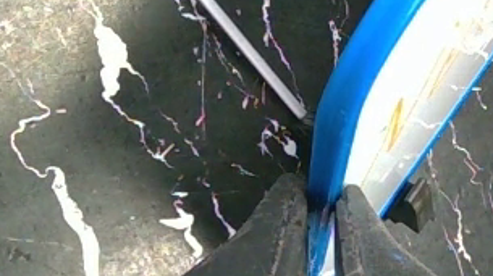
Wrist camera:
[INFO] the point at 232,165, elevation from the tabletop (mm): 0
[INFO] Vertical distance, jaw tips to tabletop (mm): 142
